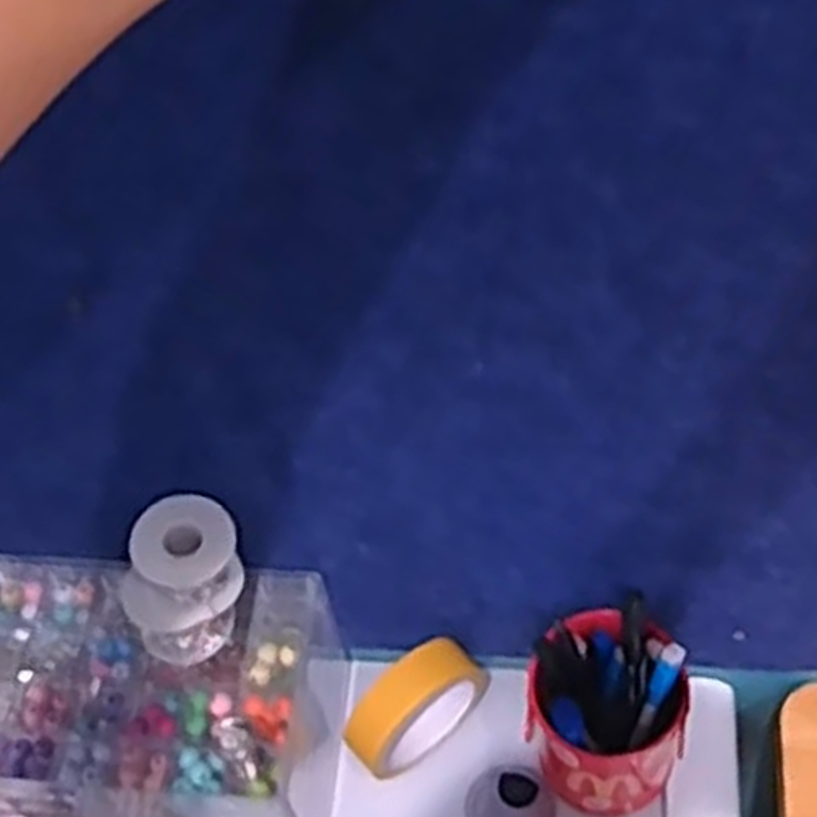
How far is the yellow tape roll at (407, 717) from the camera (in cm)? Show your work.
Endpoints: (355, 759), (468, 654)
Physical span ≈ 10.0 cm
Span in pixels = sqrt((468 - 355)^2 + (759 - 654)^2) = 154 px
Focal length ≈ 1230 px
Distance = focal length * physical span / span in pixels = 1230 * 10.0 / 154 = 79.9 cm
